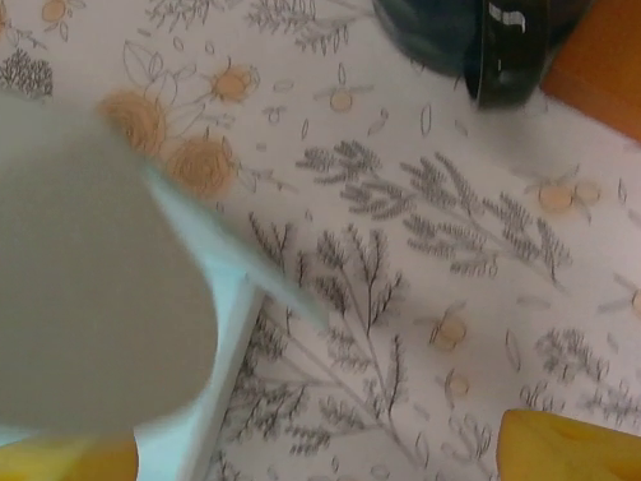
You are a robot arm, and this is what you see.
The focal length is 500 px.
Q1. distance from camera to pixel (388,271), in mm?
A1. 189

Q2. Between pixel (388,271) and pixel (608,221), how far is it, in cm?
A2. 8.0

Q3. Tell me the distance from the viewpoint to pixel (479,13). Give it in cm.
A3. 14.4

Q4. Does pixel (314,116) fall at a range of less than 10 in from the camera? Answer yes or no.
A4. Yes.

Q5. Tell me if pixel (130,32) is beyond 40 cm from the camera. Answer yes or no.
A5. No.

